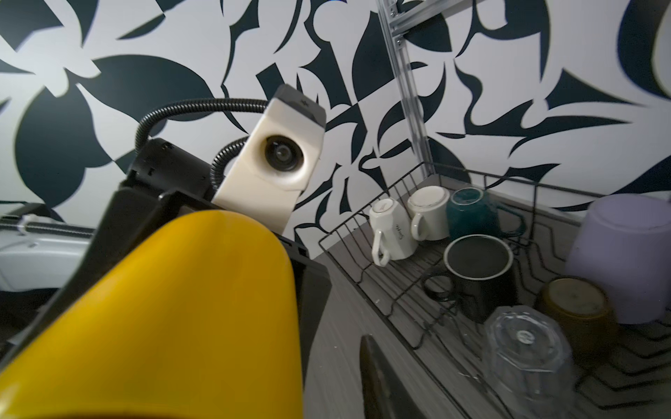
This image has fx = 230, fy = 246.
If you stood in front of the camera looking at it, would the teal mug located at (468,214) be on your left?
yes
Judging sizes from this photo as if everything were the same distance away, would you overestimate or underestimate the size of the cream mug located at (428,214) relative to the black mug located at (475,268)?
underestimate
If the black mug located at (475,268) were picked up and set down right beside the lettered white mug located at (394,236), would it have moved mostly toward the camera or away from the camera?
away from the camera
If someone blew on the black mug located at (475,268) from the side facing away from the middle of the photo, which way would it drift in the image, right or left?
left
